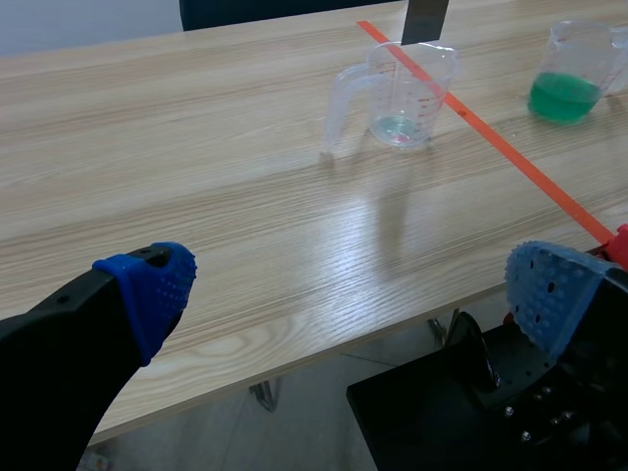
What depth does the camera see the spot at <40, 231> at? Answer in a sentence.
It's 36.3 cm away.

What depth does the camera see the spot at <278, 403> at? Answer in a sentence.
It's 96.0 cm away.

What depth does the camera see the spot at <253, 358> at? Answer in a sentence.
It's 28.5 cm away.

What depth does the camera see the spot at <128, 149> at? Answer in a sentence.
It's 44.3 cm away.

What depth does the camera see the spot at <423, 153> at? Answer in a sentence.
It's 43.9 cm away.

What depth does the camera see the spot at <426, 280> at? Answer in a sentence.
It's 32.9 cm away.

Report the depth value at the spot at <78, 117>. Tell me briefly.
48.4 cm from the camera.

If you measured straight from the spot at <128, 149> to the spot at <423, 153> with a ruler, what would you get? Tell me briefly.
Close to 32.9 cm.

